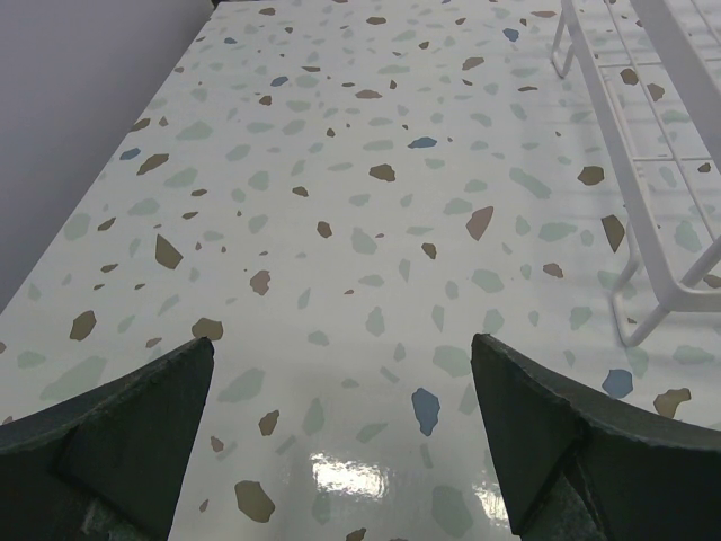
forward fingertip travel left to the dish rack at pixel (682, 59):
3.3 in
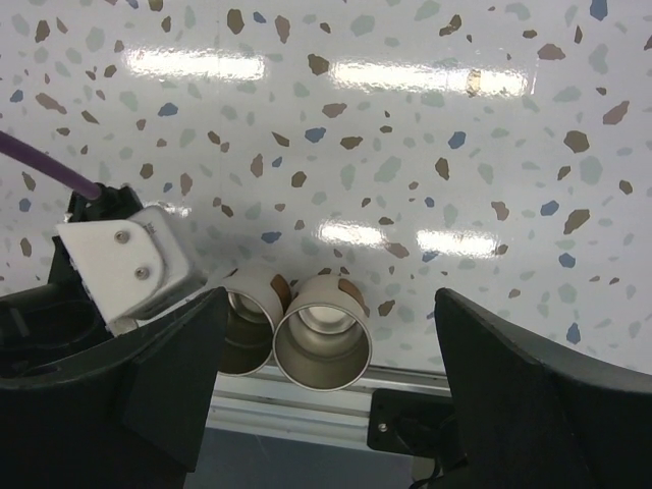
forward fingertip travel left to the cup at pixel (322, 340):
3.7 in
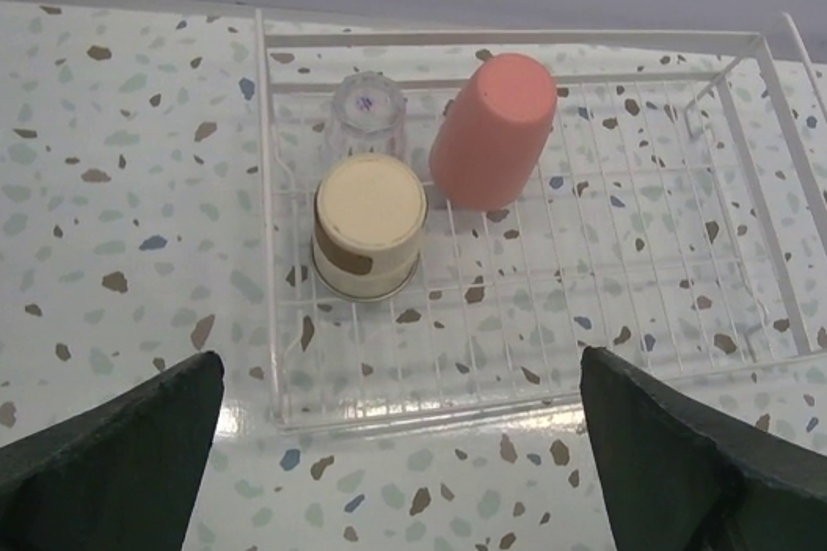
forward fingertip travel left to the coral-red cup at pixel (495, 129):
9.1 in
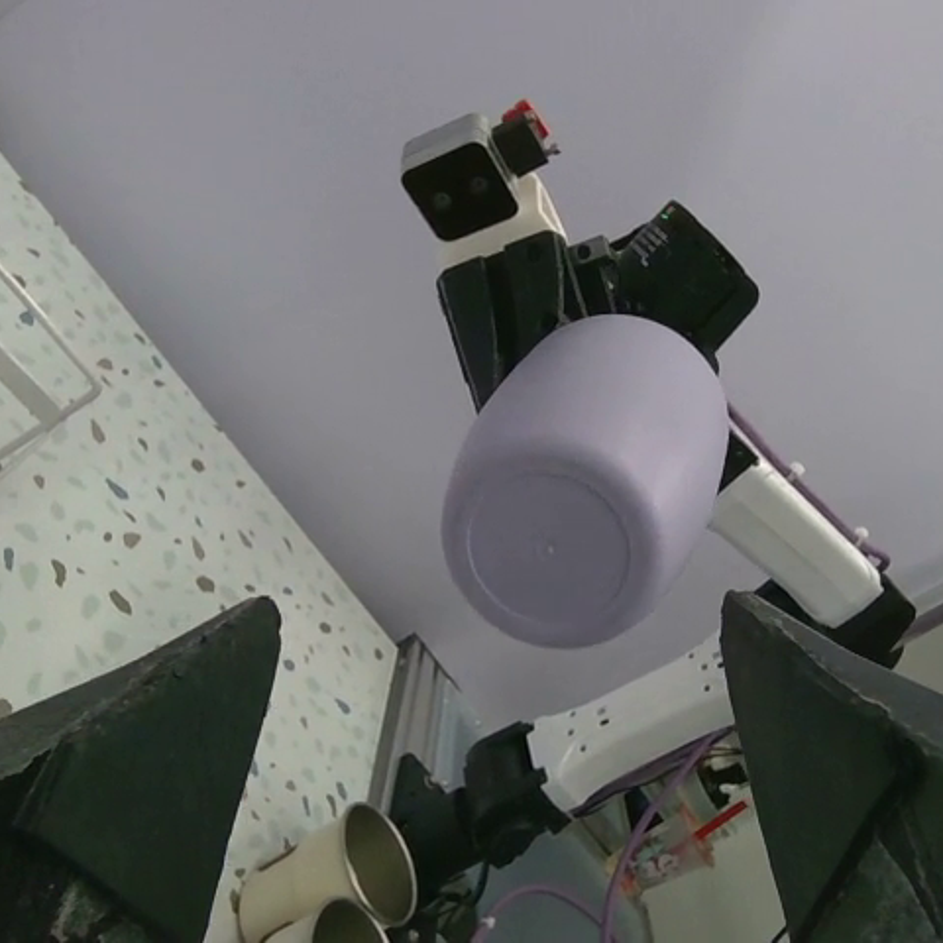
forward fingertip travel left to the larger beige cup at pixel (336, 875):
1.7 in
